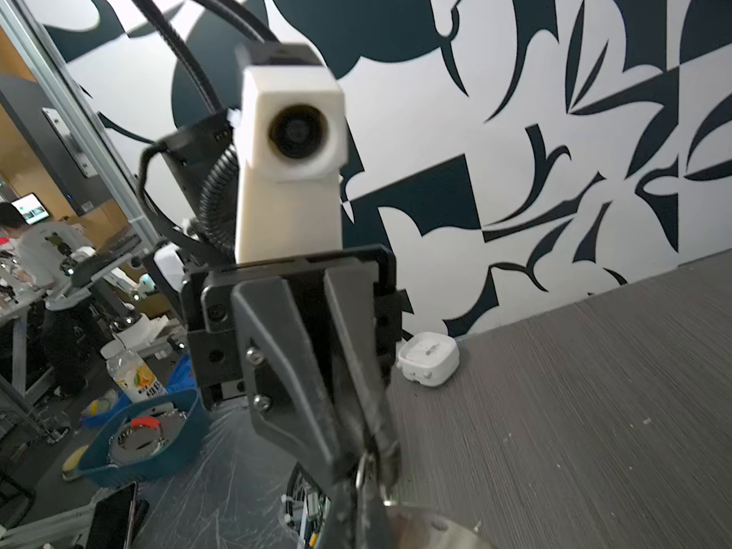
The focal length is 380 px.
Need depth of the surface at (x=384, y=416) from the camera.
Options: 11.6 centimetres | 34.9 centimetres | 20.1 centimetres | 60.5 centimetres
11.6 centimetres
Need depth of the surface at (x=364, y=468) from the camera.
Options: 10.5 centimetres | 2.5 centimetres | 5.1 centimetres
10.5 centimetres
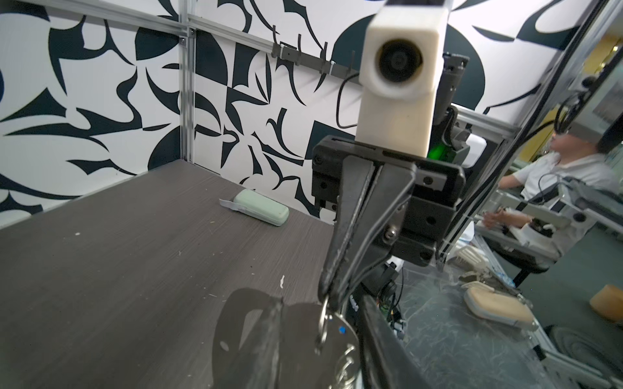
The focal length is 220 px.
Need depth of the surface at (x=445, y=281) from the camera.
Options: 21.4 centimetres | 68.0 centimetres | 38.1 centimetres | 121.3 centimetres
68.0 centimetres
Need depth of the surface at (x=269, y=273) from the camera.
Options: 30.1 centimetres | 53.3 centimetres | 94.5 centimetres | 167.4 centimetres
53.3 centimetres
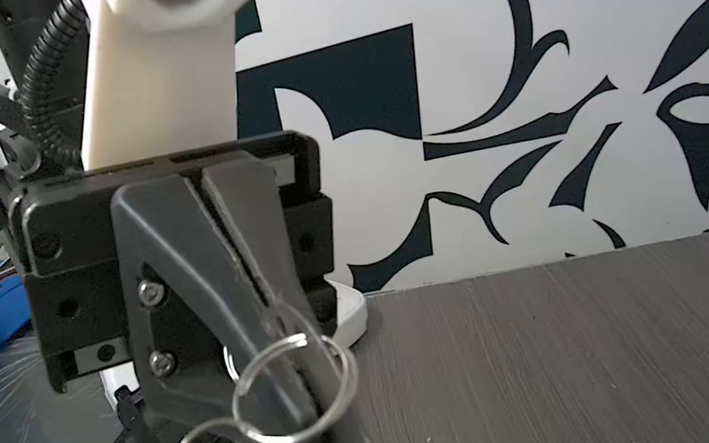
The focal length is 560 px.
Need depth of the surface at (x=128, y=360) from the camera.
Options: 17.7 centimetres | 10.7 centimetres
17.7 centimetres
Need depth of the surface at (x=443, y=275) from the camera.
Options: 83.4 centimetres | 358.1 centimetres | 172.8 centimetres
83.4 centimetres
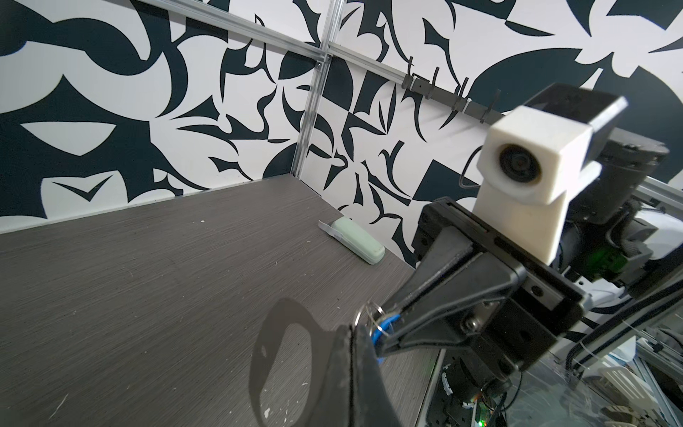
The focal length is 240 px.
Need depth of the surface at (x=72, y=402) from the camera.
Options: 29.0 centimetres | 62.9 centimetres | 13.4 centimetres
29.0 centimetres
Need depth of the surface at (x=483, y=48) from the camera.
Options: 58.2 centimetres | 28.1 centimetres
58.2 centimetres
